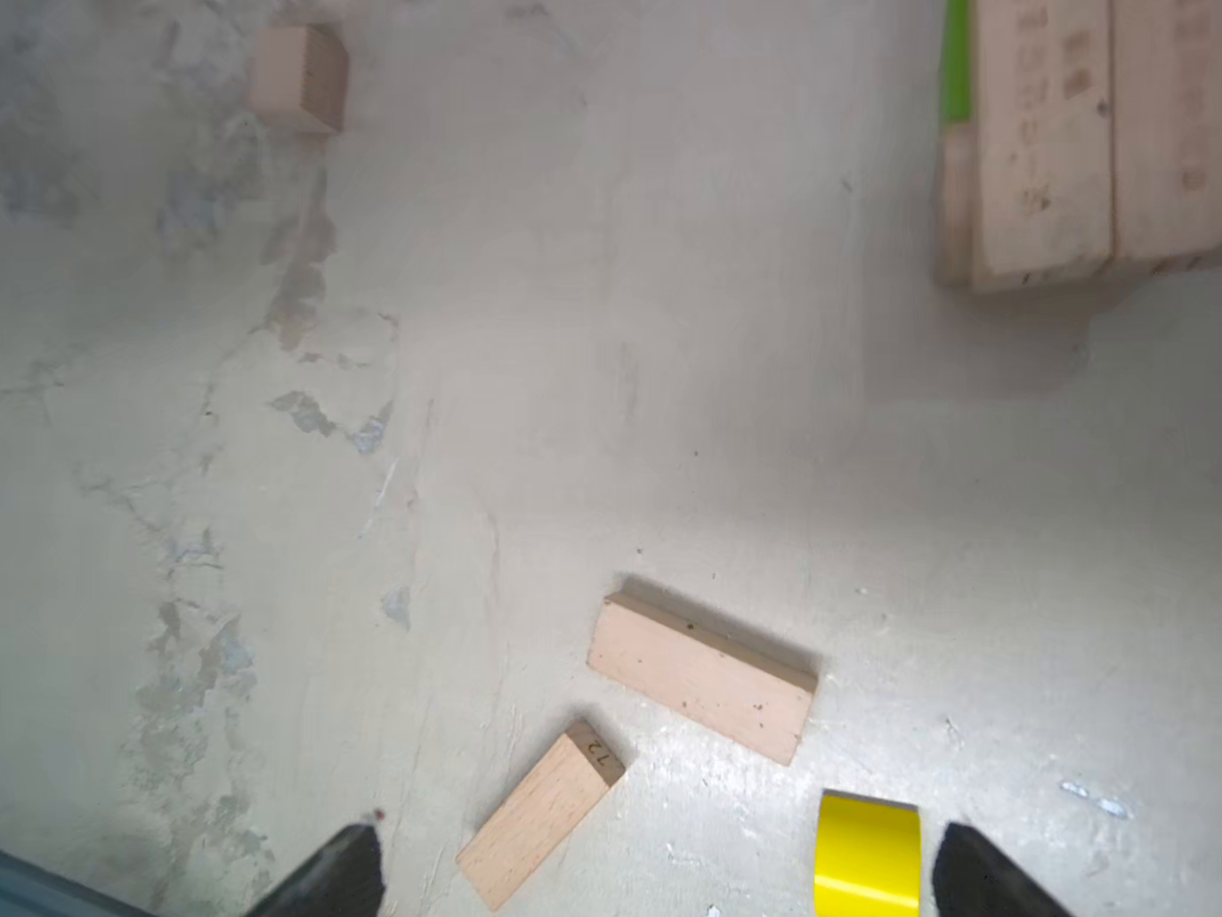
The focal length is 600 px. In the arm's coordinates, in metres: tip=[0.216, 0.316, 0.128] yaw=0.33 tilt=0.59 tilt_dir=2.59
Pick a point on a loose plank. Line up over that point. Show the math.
Loose plank: pixel (702, 678)
Where the gripper would land: (777, 691)
Gap right in the picture ≈ -0.024 m
Gap up in the picture ≈ 0.002 m
Picture right, in the arm's axes = (cos(yaw), sin(yaw)) = (cos(0.33), sin(0.33)) = (0.946, 0.324)
Picture up, in the arm's axes = (-sin(yaw), cos(yaw)) = (-0.324, 0.946)
Move = gap right · picture right + gap up · picture up = -0.024 · (0.946, 0.324) + 0.002 · (-0.324, 0.946) = (-0.023, -0.006) m
Goal = tip + move = (0.216, 0.316) + (-0.023, -0.006) = (0.193, 0.310) m
Distance to move = √((-0.023)² + (-0.006)²) = 0.024 m
Lined up before moving (within 0.02 m)? 0.024 ≥ 0.02, so no
